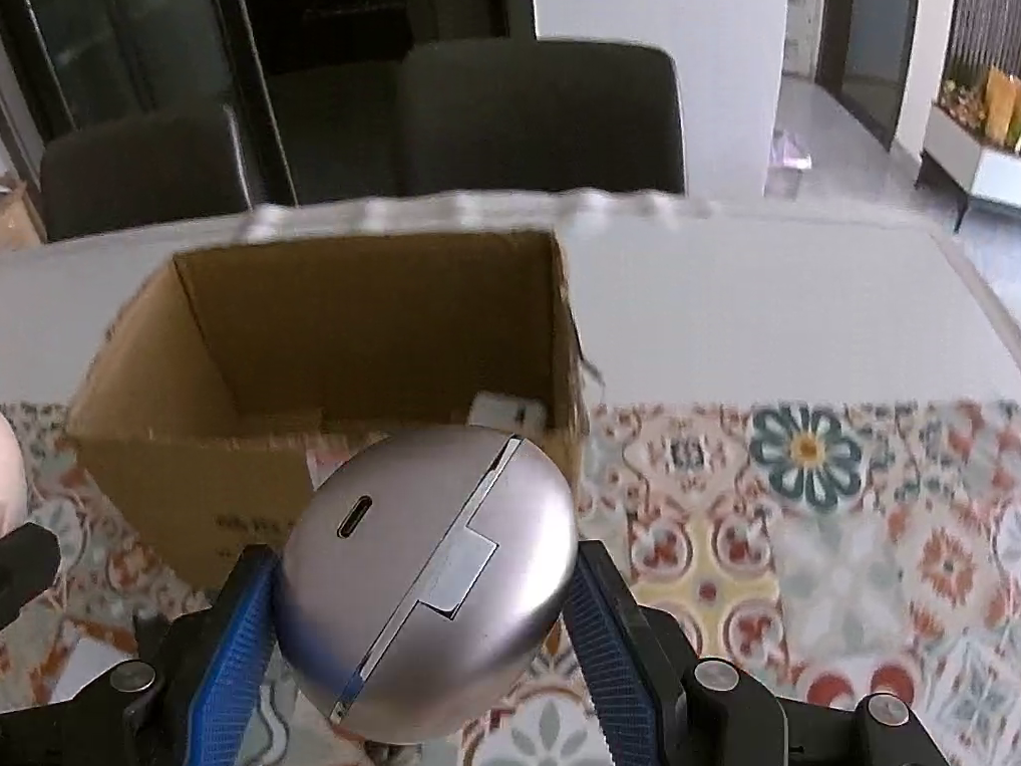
Question: Swinging the camera right or left would put the box at 249,364 closer to the centre of view. Which is it?
Answer: Left.

Question: Imagine arms parked at each side of the frame. Which arm, right or left, would need to stretch less to reach the box at 249,364?
Answer: Left.

